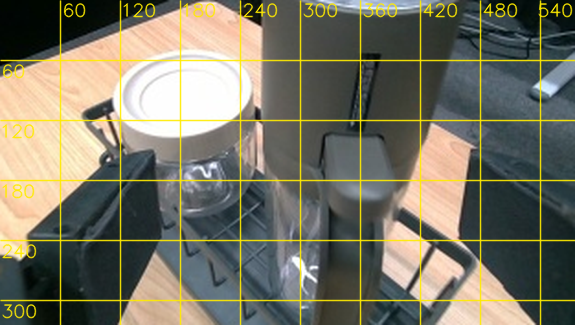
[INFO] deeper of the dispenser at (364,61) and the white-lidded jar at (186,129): The white-lidded jar
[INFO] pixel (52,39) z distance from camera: 125.9 cm
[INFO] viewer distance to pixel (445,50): 10.8 cm
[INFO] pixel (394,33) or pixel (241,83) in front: Pixel (394,33)
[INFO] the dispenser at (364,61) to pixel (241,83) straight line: 13.9 cm
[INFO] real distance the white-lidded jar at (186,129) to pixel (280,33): 10.9 cm
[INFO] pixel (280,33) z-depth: 10.7 cm
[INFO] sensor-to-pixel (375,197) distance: 9.8 cm
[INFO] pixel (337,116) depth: 11.3 cm
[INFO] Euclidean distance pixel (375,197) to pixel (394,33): 4.0 cm
